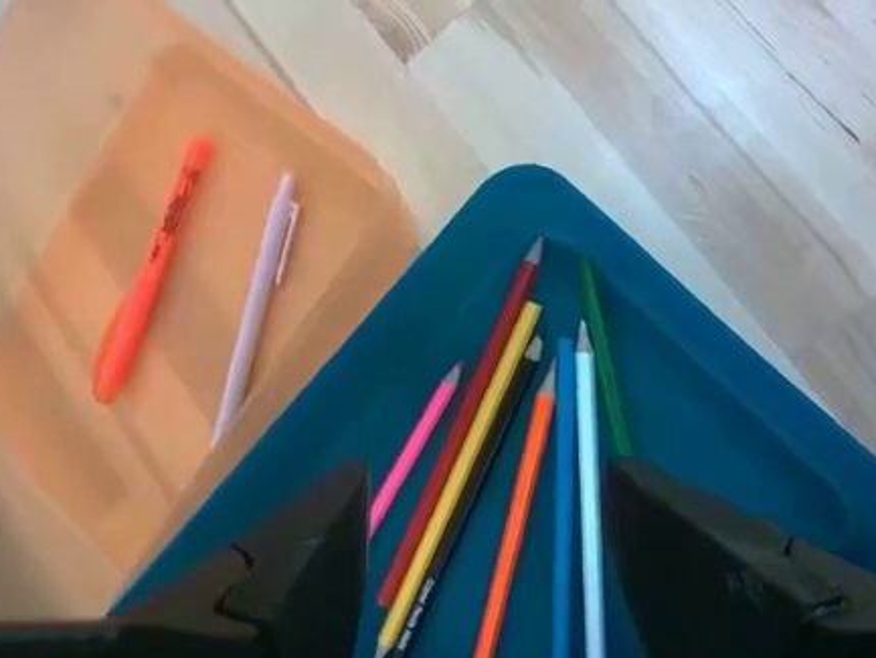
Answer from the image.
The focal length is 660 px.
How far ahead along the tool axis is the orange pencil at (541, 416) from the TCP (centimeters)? 14.7 cm.
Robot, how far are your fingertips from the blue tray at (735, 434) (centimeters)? 18.2 cm.
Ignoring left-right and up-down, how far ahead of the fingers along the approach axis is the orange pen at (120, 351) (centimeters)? 21.4 cm.
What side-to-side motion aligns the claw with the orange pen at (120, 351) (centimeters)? 16.3 cm left.
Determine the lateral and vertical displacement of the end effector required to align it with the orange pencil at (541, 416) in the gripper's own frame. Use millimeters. 37 mm right, 56 mm down.
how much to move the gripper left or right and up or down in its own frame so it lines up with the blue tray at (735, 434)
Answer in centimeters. 11.0 cm right, 5.7 cm down.
